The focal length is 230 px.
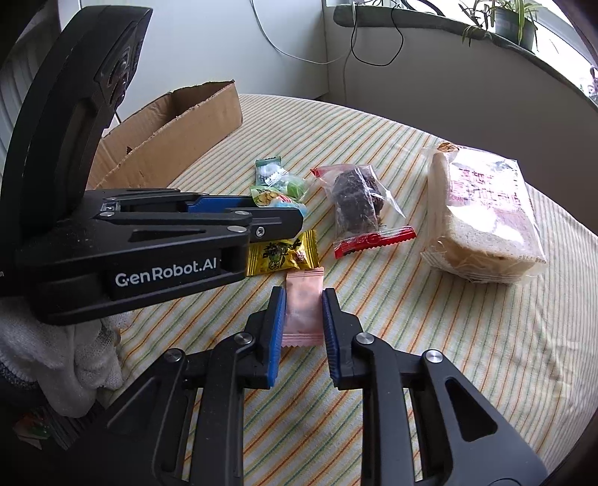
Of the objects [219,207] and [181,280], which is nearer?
[181,280]

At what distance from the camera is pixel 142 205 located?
0.345ft

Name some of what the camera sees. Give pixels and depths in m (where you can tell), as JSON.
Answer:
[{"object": "green packet", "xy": [269, 197], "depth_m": 0.142}, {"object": "white knitted sleeve", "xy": [75, 359]}, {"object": "pink packet", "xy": [304, 310], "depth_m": 0.115}]

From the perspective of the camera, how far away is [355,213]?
136 millimetres

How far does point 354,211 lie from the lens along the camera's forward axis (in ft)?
0.445

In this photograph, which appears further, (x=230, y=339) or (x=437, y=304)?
(x=437, y=304)

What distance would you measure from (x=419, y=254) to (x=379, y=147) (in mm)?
125

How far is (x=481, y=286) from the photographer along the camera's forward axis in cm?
11.6

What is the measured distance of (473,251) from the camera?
102 mm

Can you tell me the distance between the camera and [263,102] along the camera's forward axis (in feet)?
1.034

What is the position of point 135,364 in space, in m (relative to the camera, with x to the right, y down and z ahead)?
(-0.106, 0.082, 0.103)

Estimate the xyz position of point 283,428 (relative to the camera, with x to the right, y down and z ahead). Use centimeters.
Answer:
(-0.8, 9.4, 8.3)

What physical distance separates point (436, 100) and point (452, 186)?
0.510 meters

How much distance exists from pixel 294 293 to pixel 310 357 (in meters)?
0.035

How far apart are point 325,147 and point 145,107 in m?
0.296

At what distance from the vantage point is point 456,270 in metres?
0.109

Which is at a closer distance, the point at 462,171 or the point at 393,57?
the point at 462,171

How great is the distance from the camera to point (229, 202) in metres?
0.141
